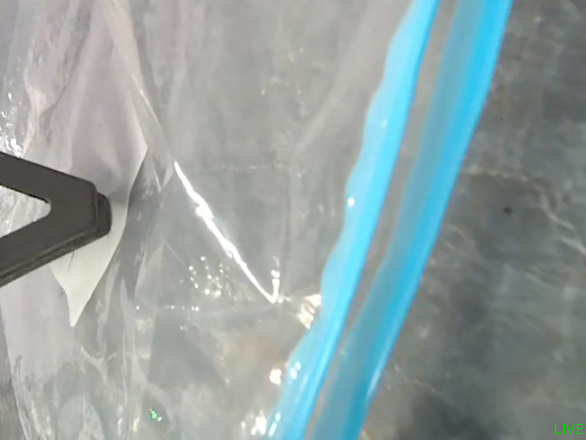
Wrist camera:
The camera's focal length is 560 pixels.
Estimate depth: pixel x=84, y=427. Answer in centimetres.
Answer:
20.6 cm.
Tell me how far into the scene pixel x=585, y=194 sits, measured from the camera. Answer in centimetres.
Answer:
9.3 cm.
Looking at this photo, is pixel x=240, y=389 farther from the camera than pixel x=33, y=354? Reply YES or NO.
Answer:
NO.
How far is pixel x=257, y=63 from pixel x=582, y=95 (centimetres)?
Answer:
8.1 cm.
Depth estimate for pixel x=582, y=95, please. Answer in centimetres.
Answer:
9.5 cm.
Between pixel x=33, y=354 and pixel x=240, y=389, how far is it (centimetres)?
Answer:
16.0 cm.
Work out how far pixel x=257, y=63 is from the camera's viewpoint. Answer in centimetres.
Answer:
15.3 cm.
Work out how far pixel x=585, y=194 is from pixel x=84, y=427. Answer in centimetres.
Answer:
18.4 cm.
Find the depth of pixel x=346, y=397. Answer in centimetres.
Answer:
11.9 cm.
